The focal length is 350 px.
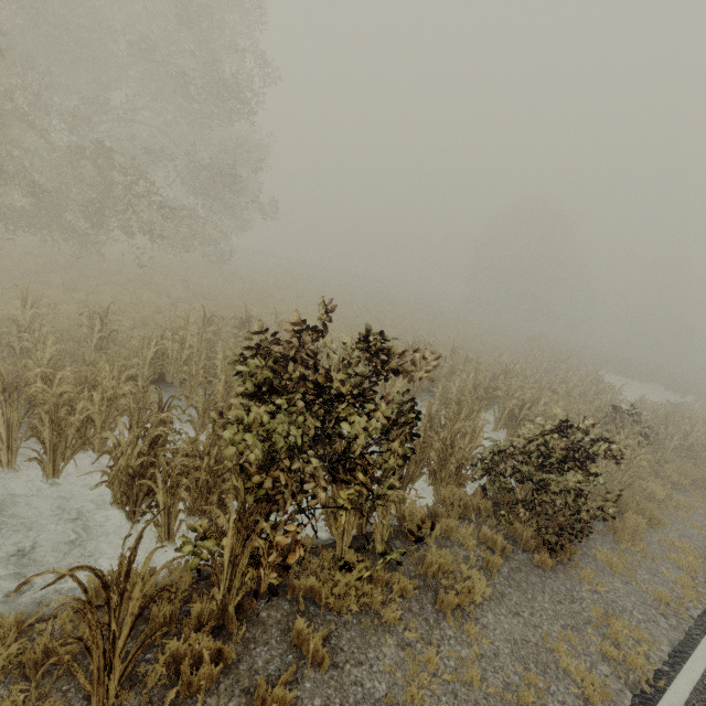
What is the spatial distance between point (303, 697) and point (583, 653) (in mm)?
4048

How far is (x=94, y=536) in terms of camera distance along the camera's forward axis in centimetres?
513

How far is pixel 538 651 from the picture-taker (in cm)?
484

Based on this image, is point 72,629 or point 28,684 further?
point 72,629

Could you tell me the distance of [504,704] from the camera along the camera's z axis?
4098 mm

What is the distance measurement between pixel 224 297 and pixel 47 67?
10764 millimetres

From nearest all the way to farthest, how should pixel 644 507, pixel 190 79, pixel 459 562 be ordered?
pixel 459 562
pixel 644 507
pixel 190 79

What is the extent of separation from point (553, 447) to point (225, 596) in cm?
578

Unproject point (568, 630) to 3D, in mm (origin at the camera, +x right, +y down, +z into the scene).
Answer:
(3229, 4154, 5285)

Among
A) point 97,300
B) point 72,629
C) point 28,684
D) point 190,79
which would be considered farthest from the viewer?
point 190,79

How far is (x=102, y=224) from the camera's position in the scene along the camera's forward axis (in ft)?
53.4

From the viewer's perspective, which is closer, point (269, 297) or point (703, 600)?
point (703, 600)

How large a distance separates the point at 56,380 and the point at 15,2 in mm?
14204

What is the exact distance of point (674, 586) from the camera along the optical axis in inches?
272

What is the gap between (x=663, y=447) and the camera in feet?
43.8

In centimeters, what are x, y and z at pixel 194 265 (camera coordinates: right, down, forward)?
(-1130, -626, 2519)

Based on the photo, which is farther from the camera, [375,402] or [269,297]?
[269,297]

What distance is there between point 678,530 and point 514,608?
270 inches

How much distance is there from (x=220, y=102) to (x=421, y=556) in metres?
19.0

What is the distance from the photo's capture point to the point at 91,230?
16.0 meters

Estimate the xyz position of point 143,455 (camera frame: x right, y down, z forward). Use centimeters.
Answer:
(-325, 158, 548)
